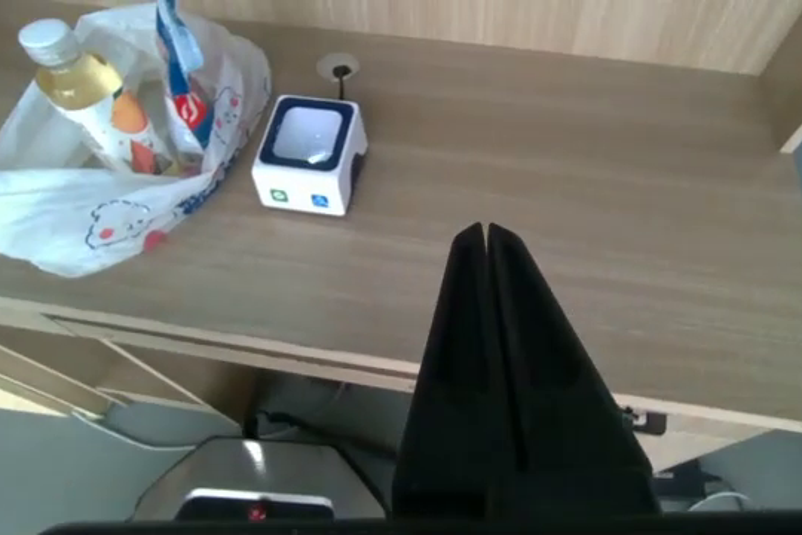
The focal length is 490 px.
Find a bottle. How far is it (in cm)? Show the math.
Pixel: (79, 80)
Endpoints: (76, 121), (123, 81)
Apparent size = √((123 − 76)² + (121 − 81)²) = 62 px
Real size ≈ 5.6 cm
Depth = focal length × real size ÷ apparent size = 490 × 5.6 ÷ 62 = 44.3 cm
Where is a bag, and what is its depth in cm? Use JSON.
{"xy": [69, 217], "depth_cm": 44.5}
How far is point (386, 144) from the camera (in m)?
0.59
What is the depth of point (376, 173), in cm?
57.0
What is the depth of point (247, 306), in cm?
47.7
